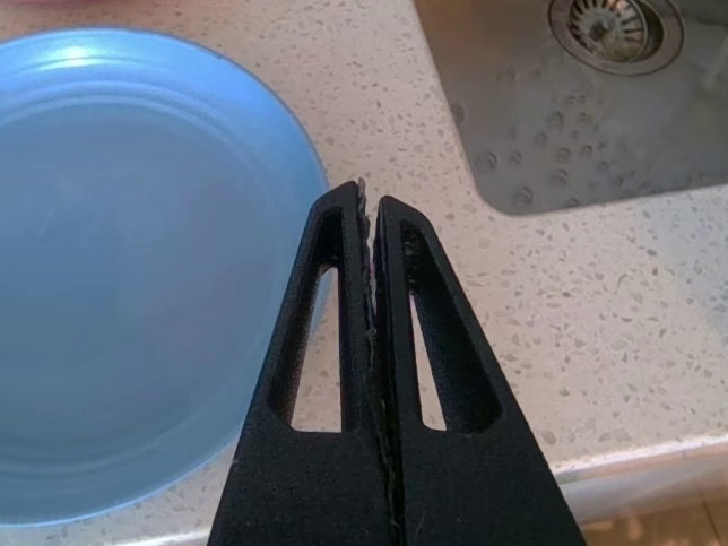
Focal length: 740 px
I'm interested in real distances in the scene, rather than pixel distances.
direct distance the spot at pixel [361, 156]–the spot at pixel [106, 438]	15.7 cm
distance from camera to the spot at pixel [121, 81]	31.1 cm
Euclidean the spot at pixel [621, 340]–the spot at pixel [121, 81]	23.2 cm
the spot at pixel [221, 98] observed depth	30.4 cm
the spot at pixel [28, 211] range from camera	29.2 cm
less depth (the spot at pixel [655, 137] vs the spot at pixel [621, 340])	The spot at pixel [621, 340]
